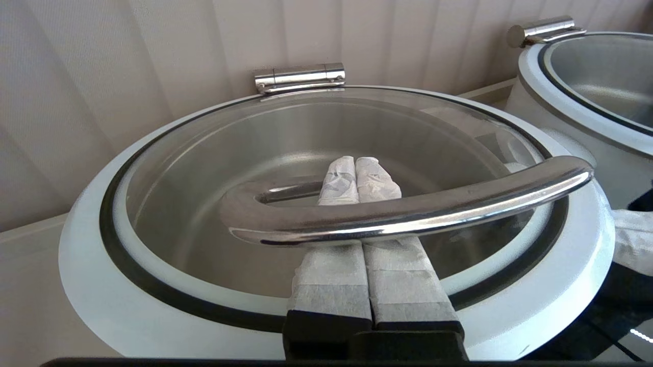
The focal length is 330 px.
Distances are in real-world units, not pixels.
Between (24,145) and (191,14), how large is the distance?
235 millimetres

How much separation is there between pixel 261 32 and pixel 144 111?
0.171 m

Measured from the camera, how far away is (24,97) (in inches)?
13.39

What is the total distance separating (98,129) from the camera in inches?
15.25

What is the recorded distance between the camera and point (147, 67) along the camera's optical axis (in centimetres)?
37.3

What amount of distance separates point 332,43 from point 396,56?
111mm

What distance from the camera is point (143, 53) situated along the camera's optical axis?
36.3cm

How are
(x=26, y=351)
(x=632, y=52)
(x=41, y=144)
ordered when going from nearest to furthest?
(x=26, y=351) → (x=41, y=144) → (x=632, y=52)

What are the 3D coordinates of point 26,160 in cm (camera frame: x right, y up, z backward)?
(-34.1, 3.1, -37.3)

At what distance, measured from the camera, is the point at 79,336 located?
0.317 m

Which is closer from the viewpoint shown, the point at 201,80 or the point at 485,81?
the point at 201,80

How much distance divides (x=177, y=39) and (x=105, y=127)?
0.442 feet

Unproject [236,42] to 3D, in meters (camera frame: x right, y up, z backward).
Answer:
(-0.108, 0.175, -0.397)

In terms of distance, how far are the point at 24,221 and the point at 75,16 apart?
262mm

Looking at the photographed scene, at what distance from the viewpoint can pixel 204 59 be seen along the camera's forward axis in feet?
1.290

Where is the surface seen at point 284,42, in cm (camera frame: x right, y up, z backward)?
(-5.3, 18.6, -42.0)

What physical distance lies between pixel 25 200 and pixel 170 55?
250 mm

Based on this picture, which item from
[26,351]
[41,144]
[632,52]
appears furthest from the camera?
[632,52]

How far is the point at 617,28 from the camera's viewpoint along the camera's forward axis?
68.8cm

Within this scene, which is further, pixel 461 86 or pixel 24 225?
pixel 461 86

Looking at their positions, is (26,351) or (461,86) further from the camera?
(461,86)

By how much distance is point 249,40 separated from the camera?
0.401 metres

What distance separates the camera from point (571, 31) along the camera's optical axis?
1.711 feet
